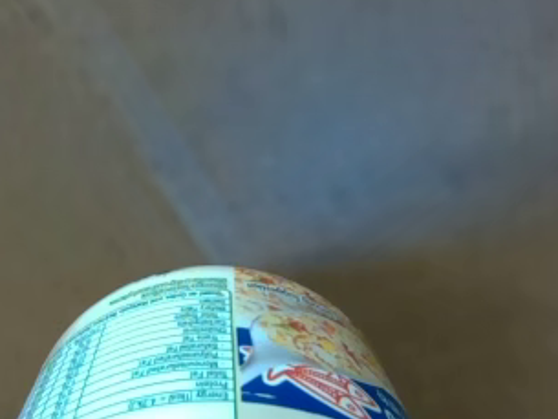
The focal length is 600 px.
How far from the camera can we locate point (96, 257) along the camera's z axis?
7.15 inches

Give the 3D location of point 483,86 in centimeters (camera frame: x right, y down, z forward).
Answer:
(4.1, -2.5, 12.7)

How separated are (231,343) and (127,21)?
0.262ft

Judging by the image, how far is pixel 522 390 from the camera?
7.85 inches

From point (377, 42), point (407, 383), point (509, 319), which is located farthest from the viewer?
point (407, 383)

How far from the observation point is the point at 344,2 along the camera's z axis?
118 millimetres

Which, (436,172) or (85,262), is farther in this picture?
(85,262)

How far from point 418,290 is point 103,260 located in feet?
0.313

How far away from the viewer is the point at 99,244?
0.177 m

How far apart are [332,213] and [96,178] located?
64mm

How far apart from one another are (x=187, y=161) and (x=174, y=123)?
0.45 inches

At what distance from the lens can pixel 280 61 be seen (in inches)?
5.05

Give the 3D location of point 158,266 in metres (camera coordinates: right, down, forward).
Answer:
(-0.037, 0.018, 0.180)

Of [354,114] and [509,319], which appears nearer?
[354,114]

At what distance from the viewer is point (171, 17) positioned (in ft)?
0.410

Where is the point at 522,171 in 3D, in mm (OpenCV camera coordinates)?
(54, -8, 139)

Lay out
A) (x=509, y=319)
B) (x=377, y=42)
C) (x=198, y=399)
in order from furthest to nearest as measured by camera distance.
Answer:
(x=509, y=319)
(x=377, y=42)
(x=198, y=399)

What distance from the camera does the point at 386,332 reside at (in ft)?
0.620

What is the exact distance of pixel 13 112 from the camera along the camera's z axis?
0.148 m

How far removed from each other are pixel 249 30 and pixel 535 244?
8.9 centimetres

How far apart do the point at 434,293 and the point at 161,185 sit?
83 mm

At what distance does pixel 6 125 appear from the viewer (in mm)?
151
